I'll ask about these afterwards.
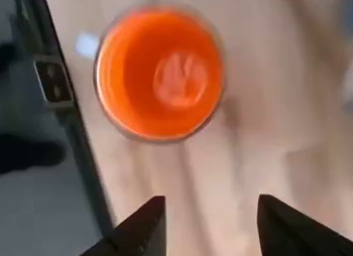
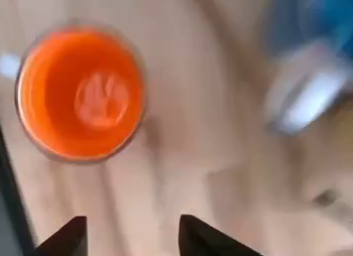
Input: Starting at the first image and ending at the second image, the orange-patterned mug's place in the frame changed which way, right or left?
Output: Left.
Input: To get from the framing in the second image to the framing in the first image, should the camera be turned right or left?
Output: Left.
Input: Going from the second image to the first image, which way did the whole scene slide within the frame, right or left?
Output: Right.
